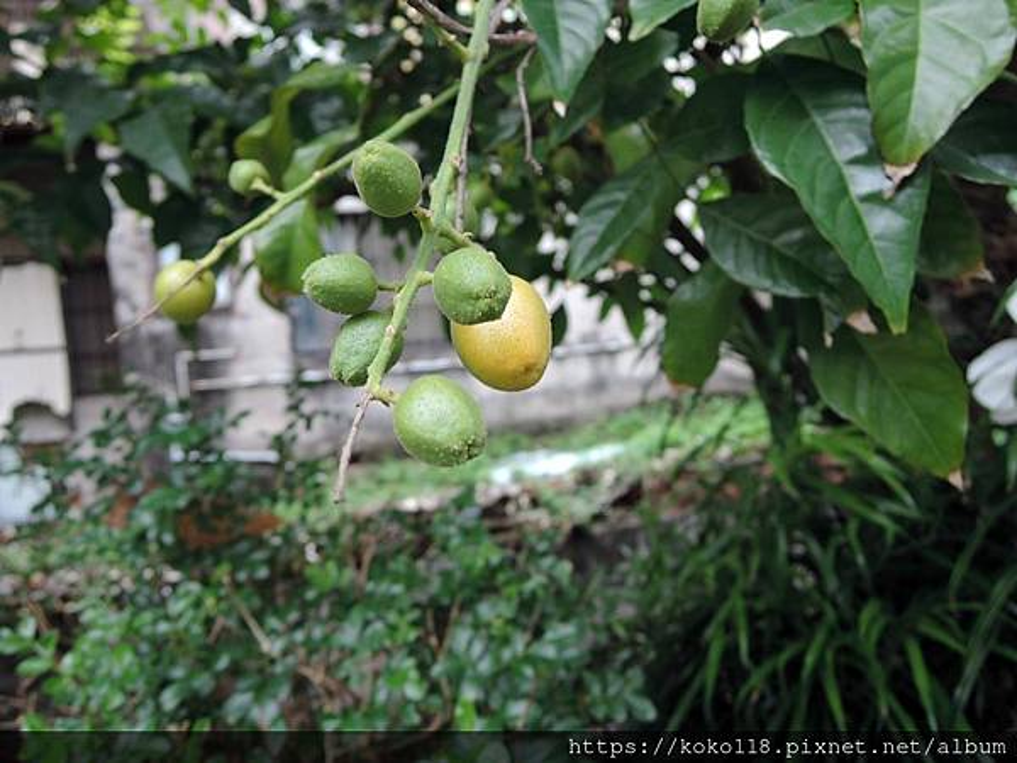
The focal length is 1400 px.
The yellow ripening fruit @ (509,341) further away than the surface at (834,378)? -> no
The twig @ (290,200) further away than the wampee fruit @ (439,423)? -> yes
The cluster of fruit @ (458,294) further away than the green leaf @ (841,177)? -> no
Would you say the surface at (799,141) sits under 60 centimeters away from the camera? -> yes
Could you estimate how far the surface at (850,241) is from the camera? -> I'd estimate 35.9 centimeters.
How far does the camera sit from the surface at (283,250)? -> Approximately 48.2 centimeters.
